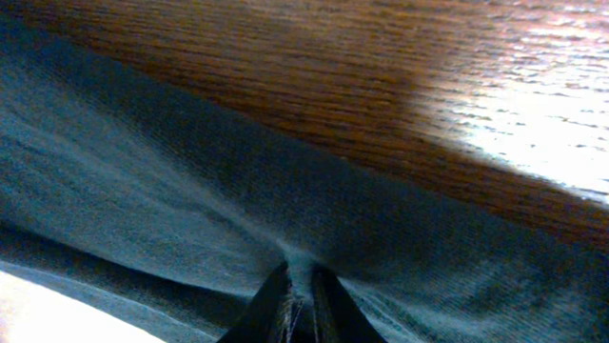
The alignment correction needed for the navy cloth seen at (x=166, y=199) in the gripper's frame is 3.9 cm to the left and 2.6 cm up.
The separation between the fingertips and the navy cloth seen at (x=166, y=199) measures 4.7 cm.
